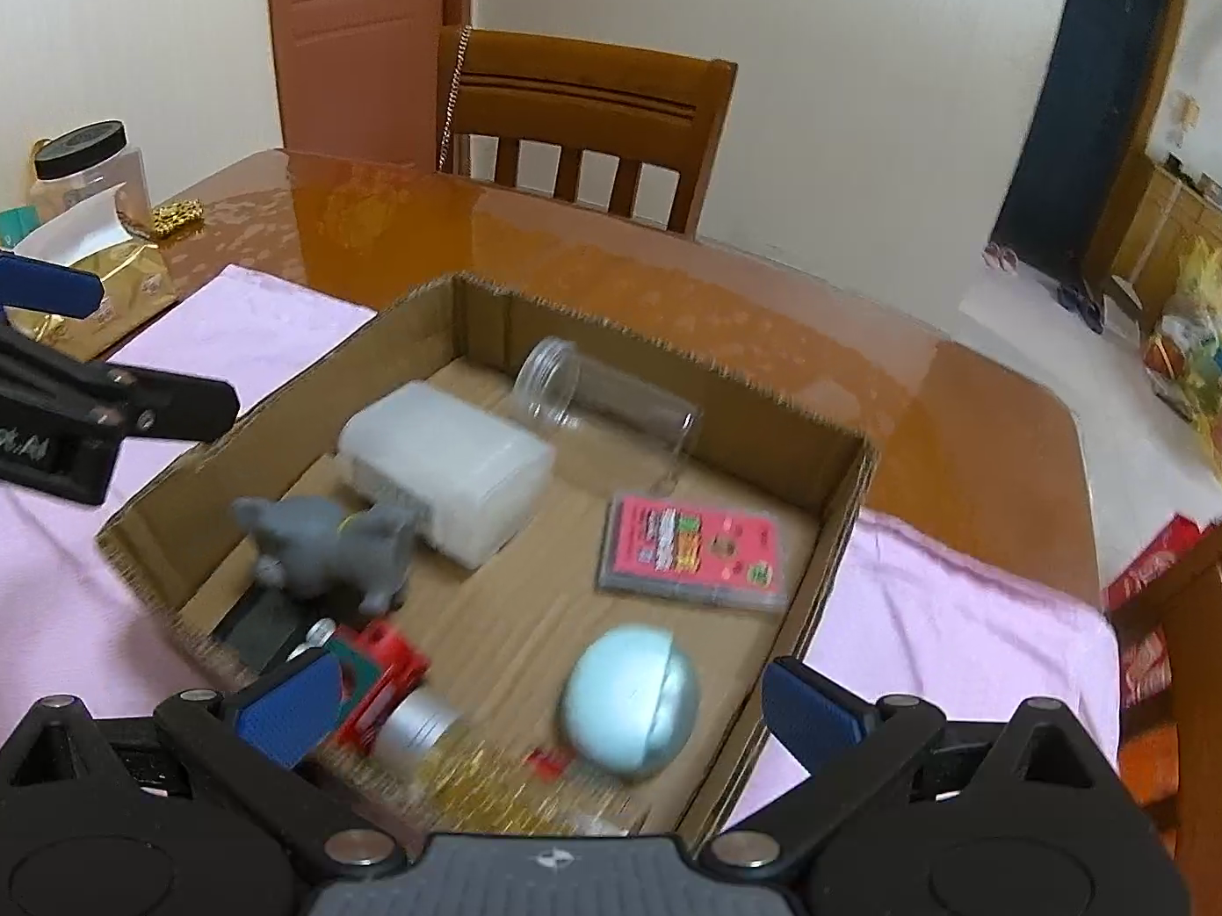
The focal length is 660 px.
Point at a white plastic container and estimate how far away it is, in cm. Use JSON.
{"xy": [449, 467], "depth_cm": 27.7}
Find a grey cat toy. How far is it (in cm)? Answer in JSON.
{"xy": [329, 551], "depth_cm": 25.1}
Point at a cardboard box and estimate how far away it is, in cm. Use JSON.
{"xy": [844, 510], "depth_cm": 26.4}
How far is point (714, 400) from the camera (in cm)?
32.6
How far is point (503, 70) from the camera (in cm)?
71.2
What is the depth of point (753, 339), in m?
0.458
